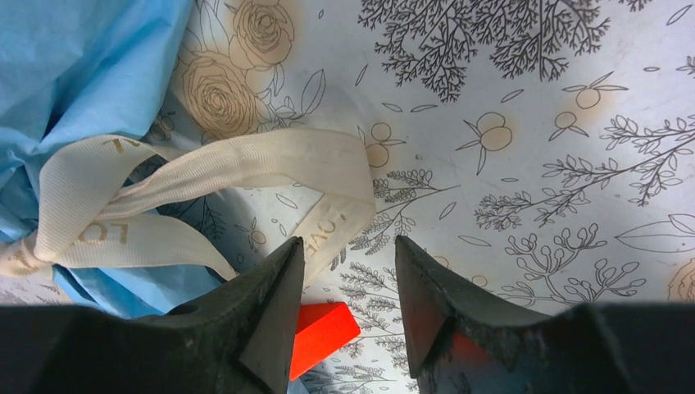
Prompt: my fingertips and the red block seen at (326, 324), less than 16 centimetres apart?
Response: Yes.

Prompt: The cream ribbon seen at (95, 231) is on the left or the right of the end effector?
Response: left

